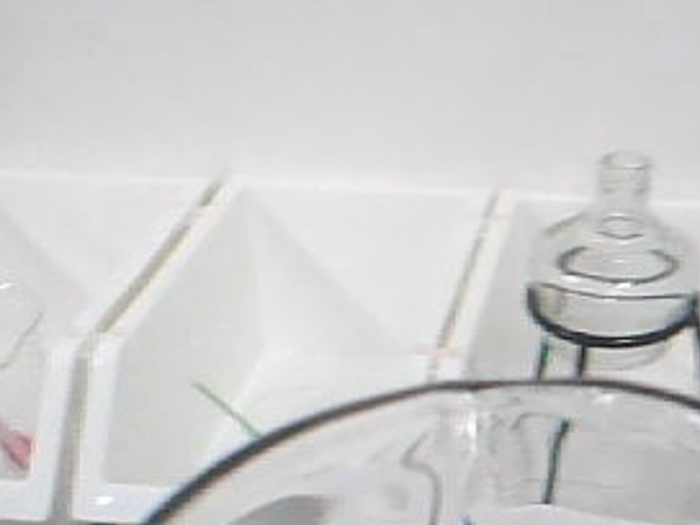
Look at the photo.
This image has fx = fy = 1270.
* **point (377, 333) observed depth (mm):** 775
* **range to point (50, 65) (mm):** 765
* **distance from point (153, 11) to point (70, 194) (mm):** 127
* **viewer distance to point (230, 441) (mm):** 714
